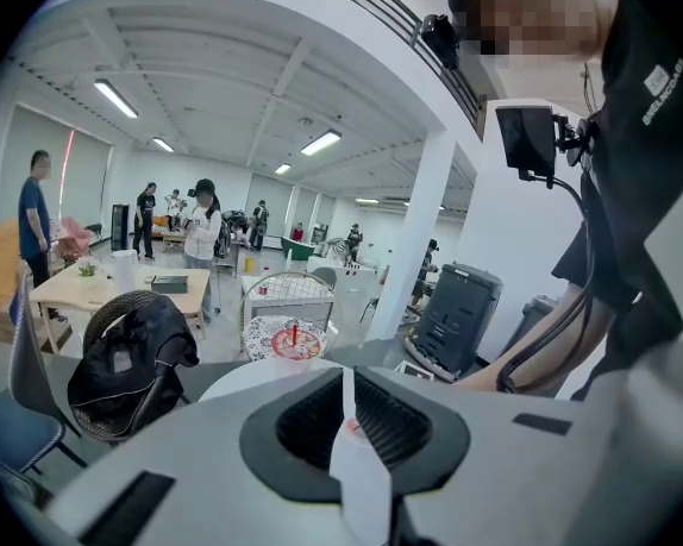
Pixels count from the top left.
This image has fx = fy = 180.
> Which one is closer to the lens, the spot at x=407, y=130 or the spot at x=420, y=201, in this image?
the spot at x=420, y=201
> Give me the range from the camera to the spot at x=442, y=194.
1.6 meters
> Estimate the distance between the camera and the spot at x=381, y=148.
2.6 meters
